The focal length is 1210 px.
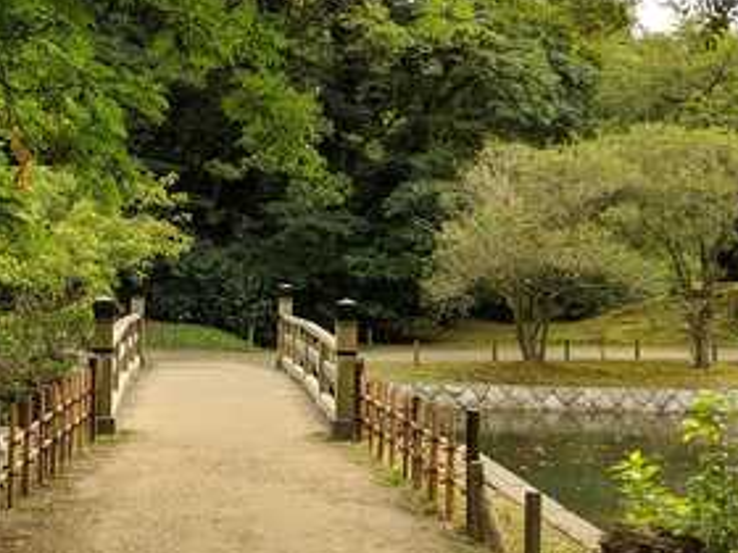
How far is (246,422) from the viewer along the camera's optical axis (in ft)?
47.7

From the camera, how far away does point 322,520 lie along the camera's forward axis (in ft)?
30.5

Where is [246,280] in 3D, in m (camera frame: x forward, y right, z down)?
(30.84, -3.15, 0.09)

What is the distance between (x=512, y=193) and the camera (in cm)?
2227

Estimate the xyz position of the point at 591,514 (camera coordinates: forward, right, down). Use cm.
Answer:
(1241, 213, 231)

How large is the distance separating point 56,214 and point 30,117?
955 centimetres

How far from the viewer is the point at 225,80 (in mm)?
6667

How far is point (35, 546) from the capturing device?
8109 millimetres

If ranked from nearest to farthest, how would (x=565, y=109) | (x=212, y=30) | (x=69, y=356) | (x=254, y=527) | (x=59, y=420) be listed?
(x=212, y=30) → (x=254, y=527) → (x=59, y=420) → (x=69, y=356) → (x=565, y=109)

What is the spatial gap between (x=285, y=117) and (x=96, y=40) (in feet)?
3.84

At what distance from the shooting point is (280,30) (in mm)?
6333

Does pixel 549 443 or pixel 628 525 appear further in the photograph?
pixel 549 443

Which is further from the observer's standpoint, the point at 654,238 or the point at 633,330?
the point at 633,330

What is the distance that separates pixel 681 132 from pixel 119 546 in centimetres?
1750

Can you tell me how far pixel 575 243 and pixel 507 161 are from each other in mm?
2235

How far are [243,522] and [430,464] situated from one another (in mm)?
1728

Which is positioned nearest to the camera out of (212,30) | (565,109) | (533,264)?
(212,30)

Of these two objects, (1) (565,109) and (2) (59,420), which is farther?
(1) (565,109)

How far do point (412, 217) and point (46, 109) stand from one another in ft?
74.9

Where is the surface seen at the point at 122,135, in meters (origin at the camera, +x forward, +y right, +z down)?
(6.46, -1.34, -0.77)

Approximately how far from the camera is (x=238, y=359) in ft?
79.1

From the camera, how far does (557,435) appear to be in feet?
61.7

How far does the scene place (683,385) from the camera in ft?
74.3
